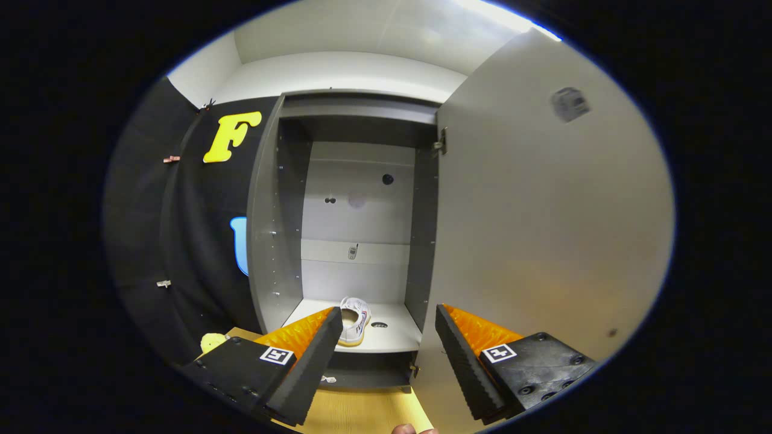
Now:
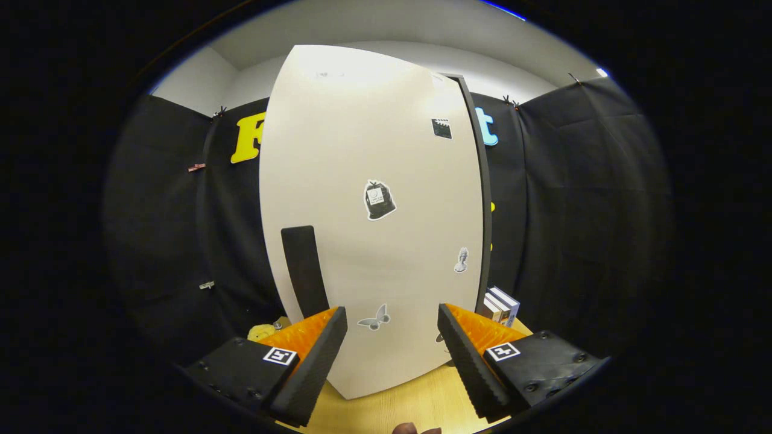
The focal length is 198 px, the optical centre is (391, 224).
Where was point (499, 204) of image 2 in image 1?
hidden
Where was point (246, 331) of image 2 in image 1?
[199, 337]
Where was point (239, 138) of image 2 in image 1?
[216, 136]
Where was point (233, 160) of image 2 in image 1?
[205, 159]
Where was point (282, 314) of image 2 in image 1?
[234, 324]
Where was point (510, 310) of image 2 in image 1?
hidden
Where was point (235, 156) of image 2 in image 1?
[208, 155]
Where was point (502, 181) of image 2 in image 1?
hidden
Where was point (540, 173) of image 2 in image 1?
hidden
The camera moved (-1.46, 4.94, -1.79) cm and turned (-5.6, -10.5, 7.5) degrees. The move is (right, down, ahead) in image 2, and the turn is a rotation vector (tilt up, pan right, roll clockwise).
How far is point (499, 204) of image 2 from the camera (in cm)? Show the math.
In image 1: hidden, so can't triangulate
Depth ≈ 92.3 cm
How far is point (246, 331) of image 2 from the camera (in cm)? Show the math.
In image 1: (199, 337)
Lens distortion: too large to triangulate
Depth ≈ 65.4 cm
